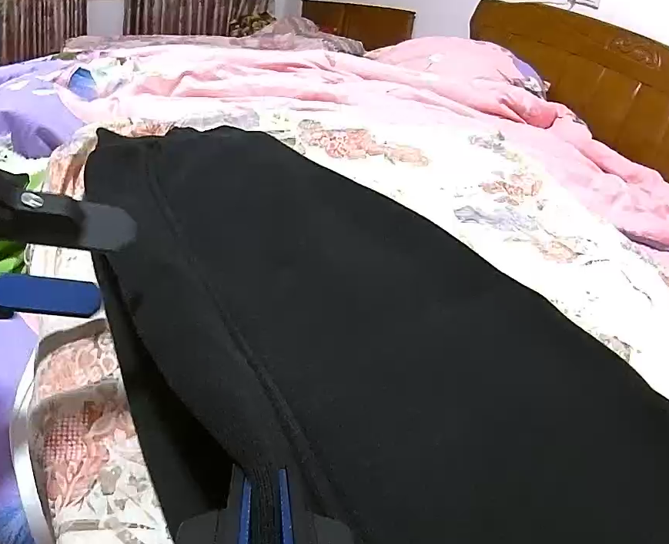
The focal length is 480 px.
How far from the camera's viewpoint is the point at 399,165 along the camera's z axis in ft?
1.727

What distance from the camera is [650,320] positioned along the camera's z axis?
0.338m

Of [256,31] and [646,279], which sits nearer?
[646,279]

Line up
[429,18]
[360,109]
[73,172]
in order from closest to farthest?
1. [73,172]
2. [360,109]
3. [429,18]

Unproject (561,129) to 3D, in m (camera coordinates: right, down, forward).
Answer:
(0.743, -0.487, 1.384)

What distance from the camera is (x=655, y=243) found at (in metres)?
0.919

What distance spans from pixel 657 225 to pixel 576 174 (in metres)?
0.254

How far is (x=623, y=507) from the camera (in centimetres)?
15.6

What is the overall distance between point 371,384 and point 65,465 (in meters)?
0.132

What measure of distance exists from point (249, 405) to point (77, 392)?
8.6 cm

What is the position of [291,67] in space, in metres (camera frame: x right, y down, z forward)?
(-0.096, -0.551, 1.190)

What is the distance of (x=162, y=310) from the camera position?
0.204 m

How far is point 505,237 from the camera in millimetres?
414

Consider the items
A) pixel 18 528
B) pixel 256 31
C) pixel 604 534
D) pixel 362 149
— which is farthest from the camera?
pixel 256 31

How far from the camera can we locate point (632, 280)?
1.307ft

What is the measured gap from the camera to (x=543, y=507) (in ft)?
0.508

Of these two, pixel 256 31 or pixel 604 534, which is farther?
pixel 256 31

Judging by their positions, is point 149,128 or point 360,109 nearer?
point 149,128

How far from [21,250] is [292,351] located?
0.296m

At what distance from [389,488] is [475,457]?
4.0 centimetres

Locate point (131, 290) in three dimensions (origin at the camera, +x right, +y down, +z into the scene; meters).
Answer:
(-0.097, 0.007, 0.215)

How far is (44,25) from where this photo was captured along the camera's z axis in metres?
3.235

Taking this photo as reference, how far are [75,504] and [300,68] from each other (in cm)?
124.7
